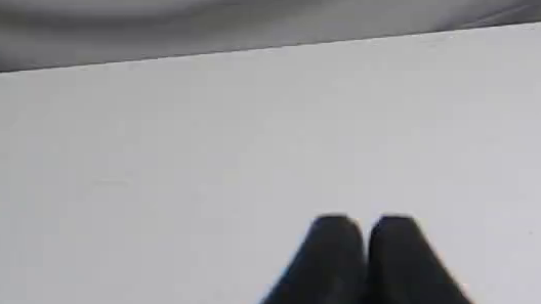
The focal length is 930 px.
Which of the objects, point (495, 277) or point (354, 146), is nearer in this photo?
point (495, 277)

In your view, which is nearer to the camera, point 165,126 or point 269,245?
point 269,245

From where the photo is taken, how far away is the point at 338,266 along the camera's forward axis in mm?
101

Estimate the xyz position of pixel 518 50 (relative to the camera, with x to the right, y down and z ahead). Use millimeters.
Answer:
(186, -75, 683)

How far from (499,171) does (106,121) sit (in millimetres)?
269

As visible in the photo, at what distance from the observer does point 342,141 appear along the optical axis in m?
0.593

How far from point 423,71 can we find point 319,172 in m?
0.148

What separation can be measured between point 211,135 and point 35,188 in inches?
4.40

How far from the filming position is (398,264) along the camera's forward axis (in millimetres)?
101

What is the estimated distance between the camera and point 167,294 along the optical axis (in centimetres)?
48.6

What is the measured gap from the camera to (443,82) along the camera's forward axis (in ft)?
2.128

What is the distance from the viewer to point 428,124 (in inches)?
23.62

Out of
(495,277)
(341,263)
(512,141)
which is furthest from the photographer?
(512,141)

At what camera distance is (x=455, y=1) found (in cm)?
123.8

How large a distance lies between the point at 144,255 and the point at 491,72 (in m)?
0.288

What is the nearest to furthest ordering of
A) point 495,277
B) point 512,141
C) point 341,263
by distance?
point 341,263 < point 495,277 < point 512,141

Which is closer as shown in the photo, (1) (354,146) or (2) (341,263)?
(2) (341,263)

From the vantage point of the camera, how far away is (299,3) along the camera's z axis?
126.4 centimetres

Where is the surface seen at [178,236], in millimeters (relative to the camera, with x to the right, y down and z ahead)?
(-49, 46, 526)

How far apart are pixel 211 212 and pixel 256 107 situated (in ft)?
0.399

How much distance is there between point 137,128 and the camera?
63.6cm

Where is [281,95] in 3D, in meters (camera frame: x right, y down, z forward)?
(0.007, -0.039, 0.657)

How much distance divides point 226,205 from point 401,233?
0.436 m
